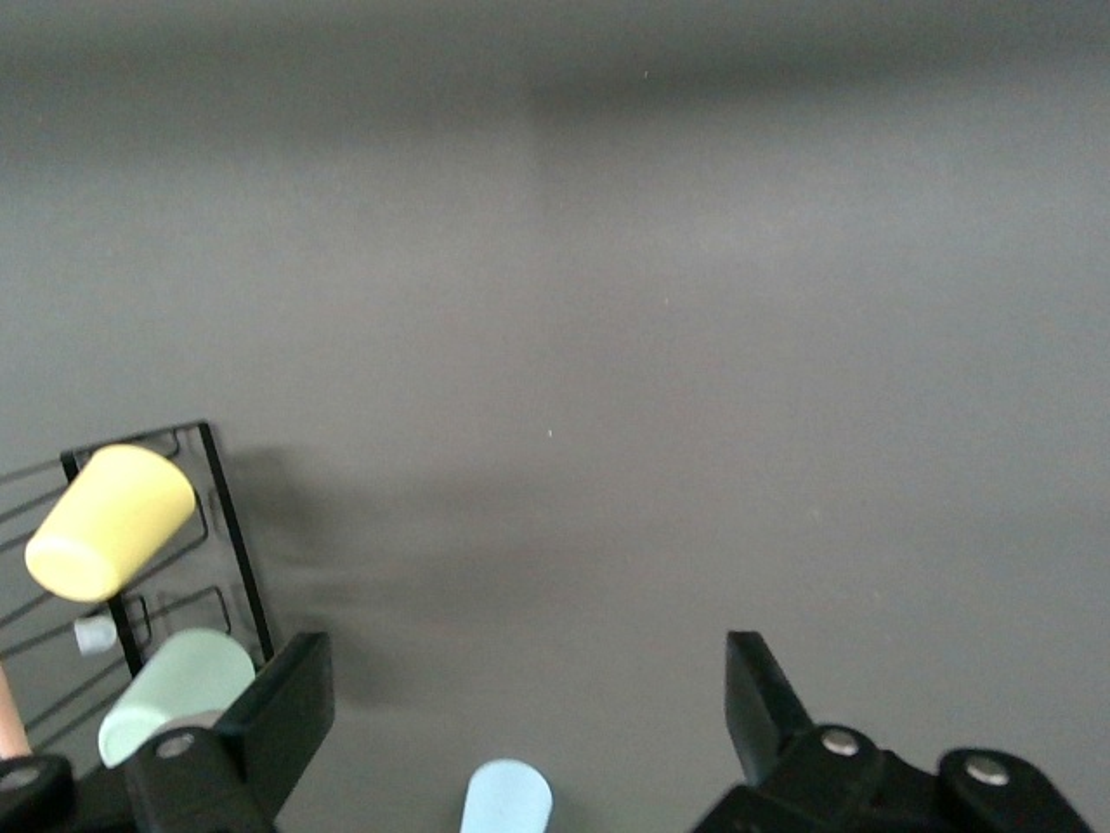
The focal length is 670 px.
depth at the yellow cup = 45.8 centimeters.
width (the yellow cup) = 7.0 centimeters.
